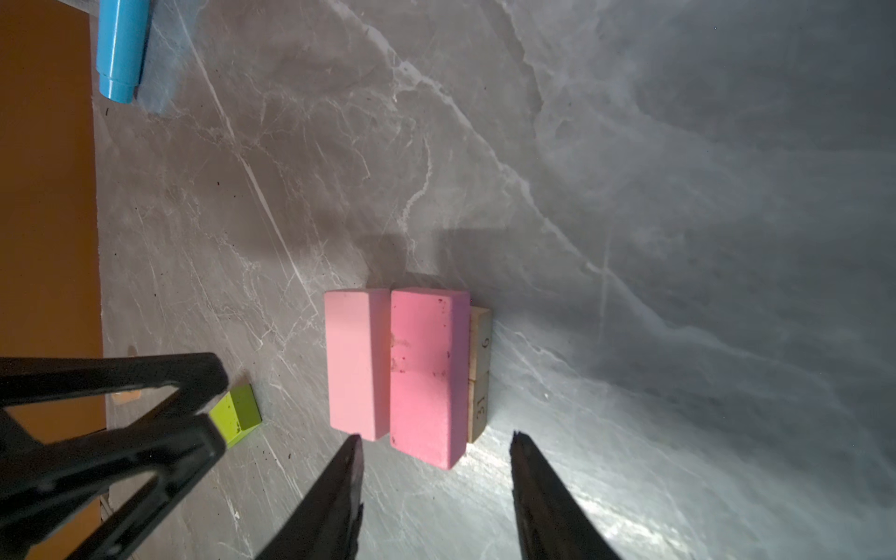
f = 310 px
Working up from the photo's lower edge, would the lime bar near (234,415) be met later than the bright pink bar near (430,313)?

No.

To touch the bright pink bar near (430,313), would the camera have to travel farther than the lime bar near (234,415) is from it?

No.

If I tell a helper to swap the lime bar near (234,415) with the bright pink bar near (430,313), in which direction would they carry the bright pink bar near (430,313) across the image, right or left?

Left.

To slide the lime bar near (234,415) toward the centre of the photo, which side of it should you push on, left or right?

Left.

If the photo were read like a map with north at the top, which of the bright pink bar near (430,313) or the lime bar near (234,415) would be further north?

The bright pink bar.

